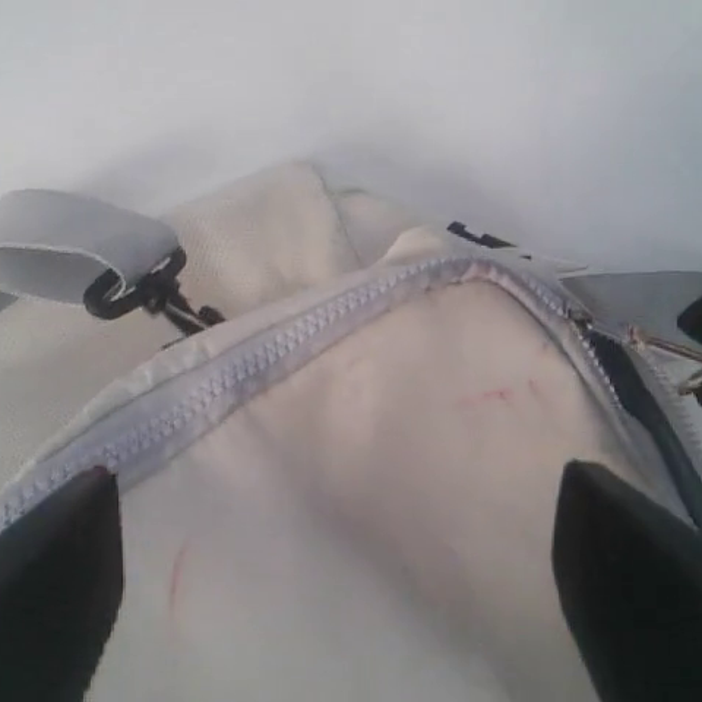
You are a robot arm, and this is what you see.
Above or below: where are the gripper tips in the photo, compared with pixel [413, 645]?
above
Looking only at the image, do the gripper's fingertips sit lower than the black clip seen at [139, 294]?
yes
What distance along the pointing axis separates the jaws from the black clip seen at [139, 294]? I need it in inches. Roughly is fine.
~6in
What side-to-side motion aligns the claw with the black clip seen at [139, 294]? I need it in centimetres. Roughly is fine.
left 7cm
